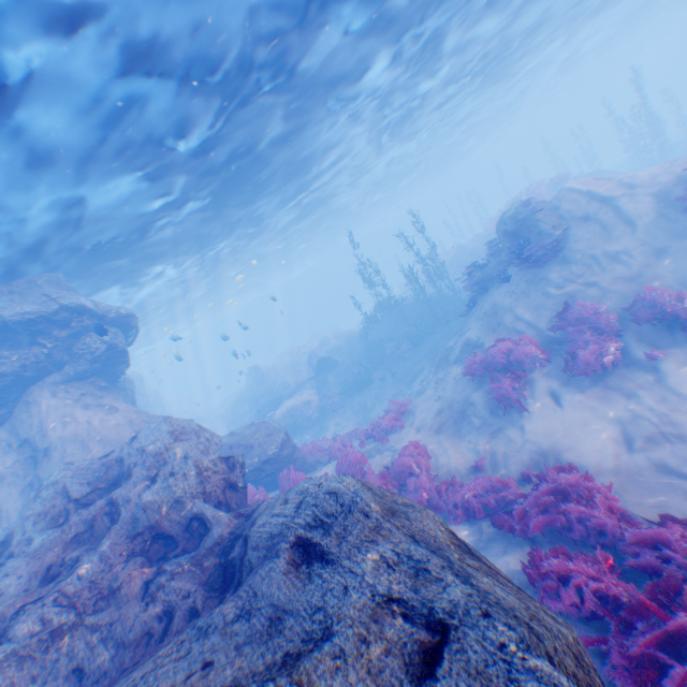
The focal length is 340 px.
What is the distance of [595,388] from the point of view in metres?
9.18

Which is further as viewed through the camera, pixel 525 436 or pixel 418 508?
pixel 525 436

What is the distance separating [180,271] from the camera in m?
24.9

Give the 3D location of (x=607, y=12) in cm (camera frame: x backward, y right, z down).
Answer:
(-2634, 2021, -2540)

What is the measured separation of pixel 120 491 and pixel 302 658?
6.82 m

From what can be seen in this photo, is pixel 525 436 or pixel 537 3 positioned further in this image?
pixel 537 3

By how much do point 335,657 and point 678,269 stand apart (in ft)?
42.0

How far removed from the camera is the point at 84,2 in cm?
643

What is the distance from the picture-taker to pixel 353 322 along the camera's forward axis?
173 ft

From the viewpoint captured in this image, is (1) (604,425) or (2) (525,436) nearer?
(1) (604,425)

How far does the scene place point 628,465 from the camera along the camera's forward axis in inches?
291

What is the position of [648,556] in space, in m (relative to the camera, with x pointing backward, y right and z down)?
(-4.74, 4.22, 2.94)

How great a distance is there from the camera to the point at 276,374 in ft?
107

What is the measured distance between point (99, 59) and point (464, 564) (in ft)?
37.9

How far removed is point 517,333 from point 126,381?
18.8m

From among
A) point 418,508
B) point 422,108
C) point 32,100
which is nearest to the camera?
point 418,508

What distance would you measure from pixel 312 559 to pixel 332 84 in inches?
637

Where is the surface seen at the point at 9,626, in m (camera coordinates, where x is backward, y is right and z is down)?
(-5.45, -5.31, 4.49)

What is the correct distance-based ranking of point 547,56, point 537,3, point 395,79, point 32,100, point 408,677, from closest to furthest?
point 408,677 < point 32,100 < point 395,79 < point 537,3 < point 547,56

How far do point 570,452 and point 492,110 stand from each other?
1516 inches

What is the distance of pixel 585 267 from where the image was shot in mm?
11742

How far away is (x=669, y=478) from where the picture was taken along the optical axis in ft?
22.0

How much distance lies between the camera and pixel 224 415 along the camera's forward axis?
35.0 metres
